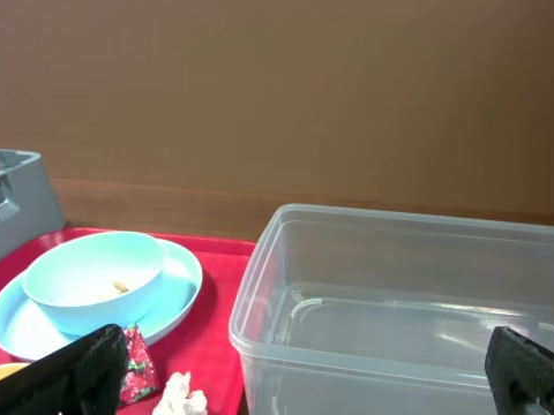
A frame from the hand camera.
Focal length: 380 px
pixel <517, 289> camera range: 0.34 metres
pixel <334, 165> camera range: 0.60 metres
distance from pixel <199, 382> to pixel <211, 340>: 0.04 metres
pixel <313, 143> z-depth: 0.59 metres
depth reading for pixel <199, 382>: 0.30 metres
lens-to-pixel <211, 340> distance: 0.34 metres
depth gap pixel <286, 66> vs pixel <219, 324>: 0.19 metres
